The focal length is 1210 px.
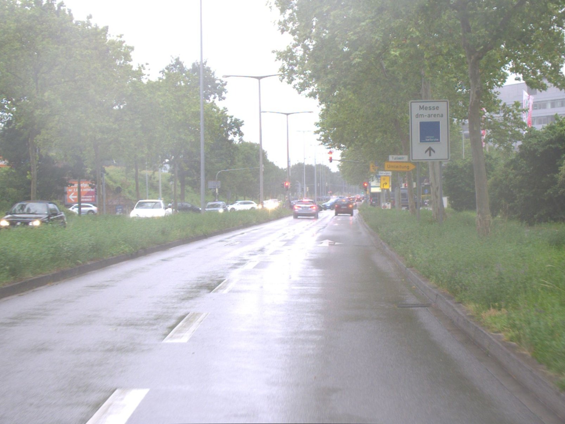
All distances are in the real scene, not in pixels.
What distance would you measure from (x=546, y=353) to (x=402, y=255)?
17.6 meters

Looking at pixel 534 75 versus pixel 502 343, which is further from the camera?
pixel 534 75

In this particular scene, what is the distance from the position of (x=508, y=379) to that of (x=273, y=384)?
75.0 inches

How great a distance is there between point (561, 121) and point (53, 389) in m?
49.7

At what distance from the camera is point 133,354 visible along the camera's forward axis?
429 inches

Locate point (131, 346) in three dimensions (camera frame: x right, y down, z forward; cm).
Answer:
(-146, 129, 1173)

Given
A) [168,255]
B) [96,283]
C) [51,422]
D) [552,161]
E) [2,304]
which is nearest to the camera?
[51,422]

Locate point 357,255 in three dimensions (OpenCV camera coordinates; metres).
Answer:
(1.72, 0.98, 27.58)

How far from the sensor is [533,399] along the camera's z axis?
8.86 m

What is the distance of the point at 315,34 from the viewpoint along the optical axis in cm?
3826

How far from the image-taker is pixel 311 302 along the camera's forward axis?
53.6 ft

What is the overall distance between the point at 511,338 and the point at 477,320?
1.76 meters

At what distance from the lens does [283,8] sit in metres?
39.8

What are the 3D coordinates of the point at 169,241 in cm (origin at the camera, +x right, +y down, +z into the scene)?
(-304, 80, 3265)

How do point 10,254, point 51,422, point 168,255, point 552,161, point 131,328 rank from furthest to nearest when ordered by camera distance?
point 552,161 > point 168,255 > point 10,254 > point 131,328 > point 51,422

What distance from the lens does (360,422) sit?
26.2 ft

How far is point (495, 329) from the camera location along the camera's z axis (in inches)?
474

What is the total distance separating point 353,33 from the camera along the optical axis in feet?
122

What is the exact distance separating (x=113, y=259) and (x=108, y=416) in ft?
55.2

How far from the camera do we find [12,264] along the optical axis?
59.0 feet

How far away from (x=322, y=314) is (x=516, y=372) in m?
4.69

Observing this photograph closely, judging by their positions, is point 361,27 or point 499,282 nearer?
point 499,282

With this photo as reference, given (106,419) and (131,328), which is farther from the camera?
(131,328)
